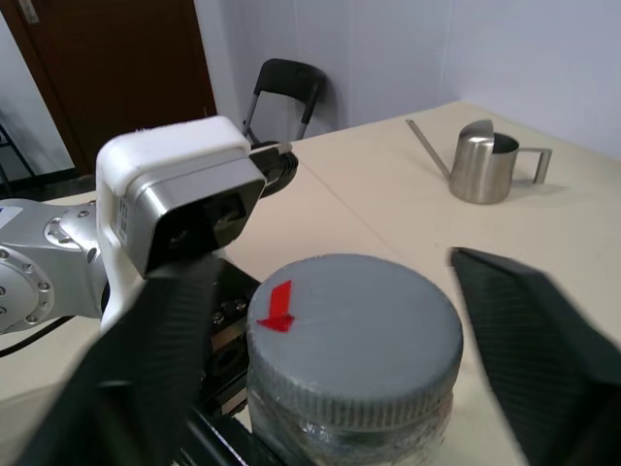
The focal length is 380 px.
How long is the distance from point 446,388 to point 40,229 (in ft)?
0.648

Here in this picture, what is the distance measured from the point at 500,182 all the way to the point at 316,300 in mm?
478

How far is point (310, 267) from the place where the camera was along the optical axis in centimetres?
10.0

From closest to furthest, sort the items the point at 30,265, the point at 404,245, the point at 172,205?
the point at 172,205 < the point at 30,265 < the point at 404,245

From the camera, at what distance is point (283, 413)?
78 millimetres

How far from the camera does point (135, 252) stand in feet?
0.386

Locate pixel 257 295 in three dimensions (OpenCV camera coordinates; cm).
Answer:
(-1.1, 1.5, 9.1)

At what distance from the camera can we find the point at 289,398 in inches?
2.92

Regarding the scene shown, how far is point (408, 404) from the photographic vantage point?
7.0cm

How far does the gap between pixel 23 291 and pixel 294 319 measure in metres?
0.171

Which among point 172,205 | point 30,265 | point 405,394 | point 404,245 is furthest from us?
point 404,245

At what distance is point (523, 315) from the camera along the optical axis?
0.238 feet

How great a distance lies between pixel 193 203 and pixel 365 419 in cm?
6.7

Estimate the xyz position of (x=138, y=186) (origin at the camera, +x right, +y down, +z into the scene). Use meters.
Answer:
(-0.044, -0.012, 0.102)

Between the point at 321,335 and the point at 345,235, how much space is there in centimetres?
40.0

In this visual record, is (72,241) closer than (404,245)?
Yes

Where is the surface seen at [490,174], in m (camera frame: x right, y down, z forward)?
(0.235, -0.071, 0.482)

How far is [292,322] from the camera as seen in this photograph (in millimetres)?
81

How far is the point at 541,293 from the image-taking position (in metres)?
0.071

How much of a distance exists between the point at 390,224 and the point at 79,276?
36.9 centimetres

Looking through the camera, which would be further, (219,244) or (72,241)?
(72,241)

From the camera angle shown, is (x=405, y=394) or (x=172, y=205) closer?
(x=405, y=394)

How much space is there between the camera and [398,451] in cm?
7.8
